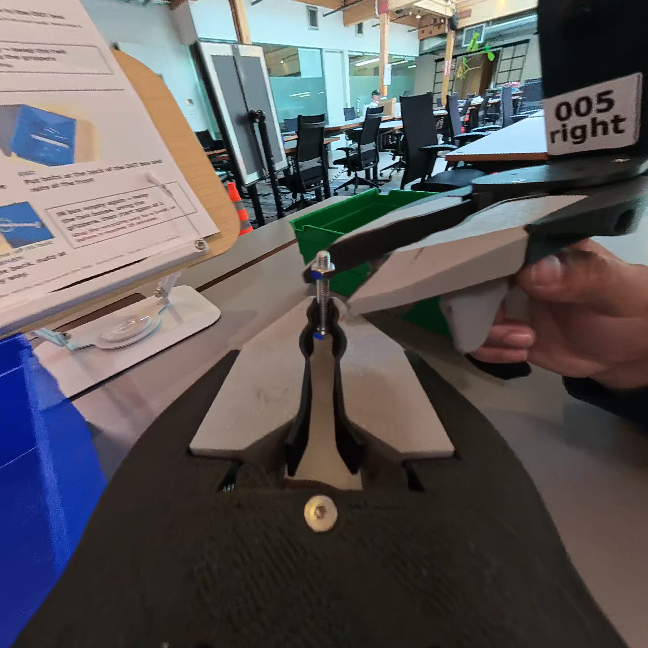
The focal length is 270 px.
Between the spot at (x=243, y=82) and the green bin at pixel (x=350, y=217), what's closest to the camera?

green bin at pixel (x=350, y=217)

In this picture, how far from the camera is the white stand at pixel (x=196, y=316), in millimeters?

406

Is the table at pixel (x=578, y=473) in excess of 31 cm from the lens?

No.

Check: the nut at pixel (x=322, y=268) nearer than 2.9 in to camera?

No.

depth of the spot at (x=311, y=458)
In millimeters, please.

221

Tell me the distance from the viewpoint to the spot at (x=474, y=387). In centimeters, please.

25.8

